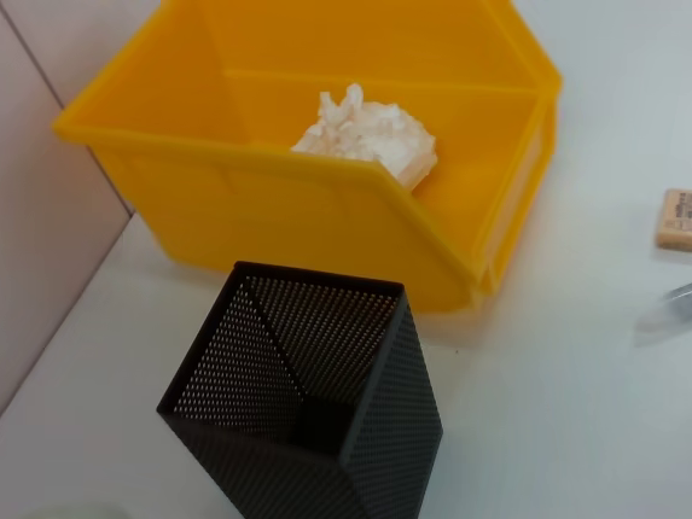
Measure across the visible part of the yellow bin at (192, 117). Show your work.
True size: about 23.8 cm
Opposite edges: (97, 155), (550, 155)
Apparent size = 550 - 97 = 453 px
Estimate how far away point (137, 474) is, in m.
0.374
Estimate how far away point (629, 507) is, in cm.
30.1
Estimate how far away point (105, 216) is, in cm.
48.5
